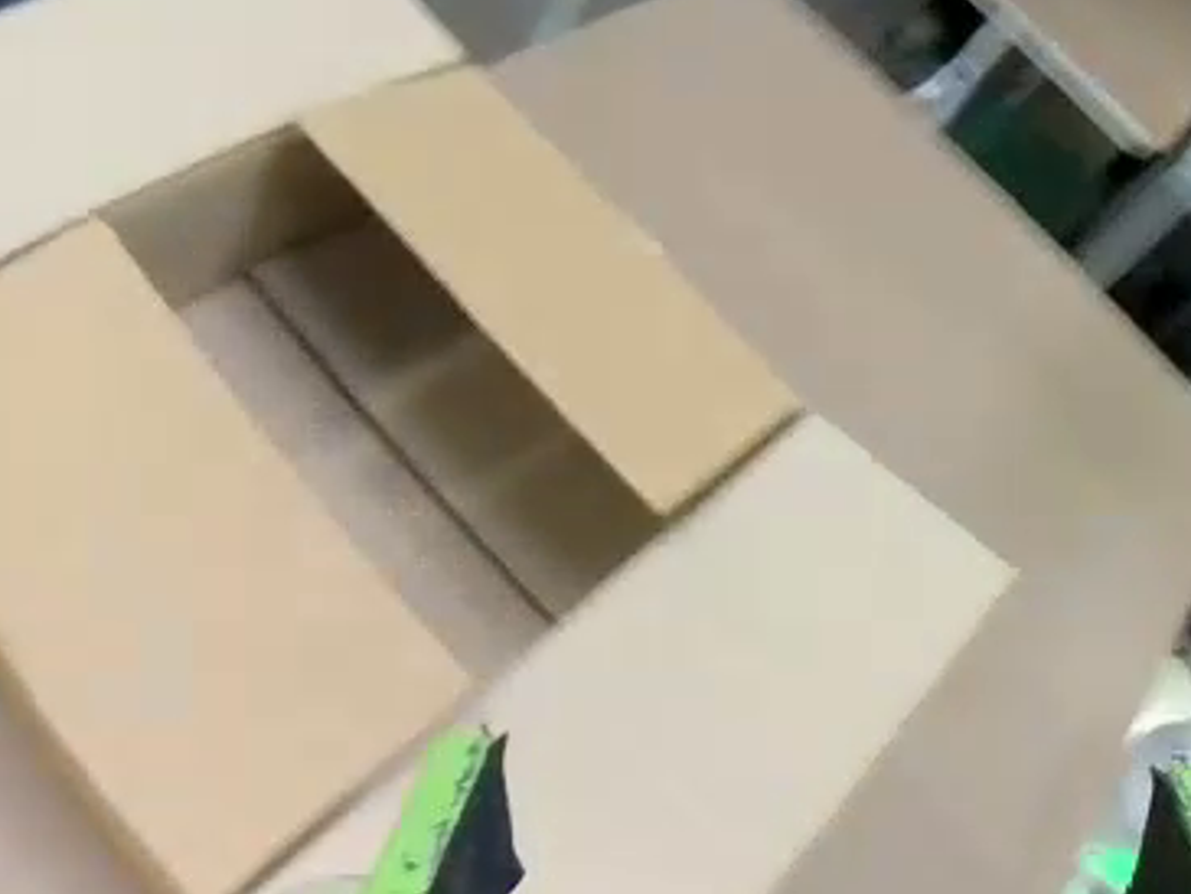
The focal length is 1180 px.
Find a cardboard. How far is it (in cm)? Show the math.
Location: (706, 716)
Opposite edges: (522, 666), (788, 871)
Span in pixels = sqrt((788 - 522)^2 + (871 - 666)^2) = 336 px
True span ≈ 12.5 cm
Distance from the camera = focal length * true span / span in pixels = 1180 * 12.5 / 336 = 43.9 cm
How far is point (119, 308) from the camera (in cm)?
40.1
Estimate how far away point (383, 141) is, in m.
0.502
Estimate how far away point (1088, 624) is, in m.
0.734
